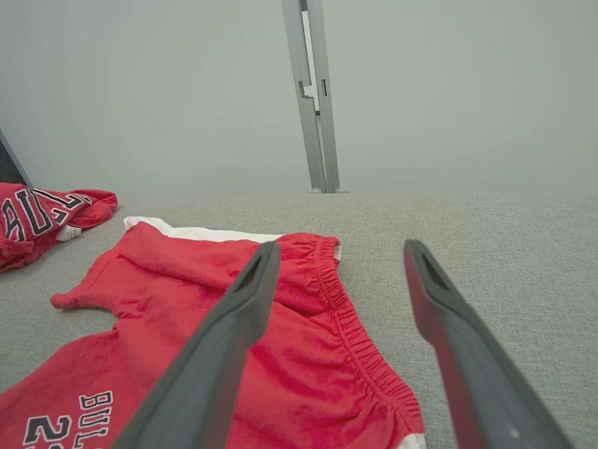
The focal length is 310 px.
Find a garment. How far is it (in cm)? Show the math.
Position in the image: (18, 217)
Edges: (12, 183), (33, 261)
Apparent size = sqrt((33 - 12)^2 + (261 - 183)^2) = 81 px
Real size: about 10.1 cm
Distance from the camera = focal length * real size / apparent size = 310 * 10.1 / 81 = 38.7 cm
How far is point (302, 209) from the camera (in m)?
0.433
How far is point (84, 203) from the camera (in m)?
0.461
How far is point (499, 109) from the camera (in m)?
0.648
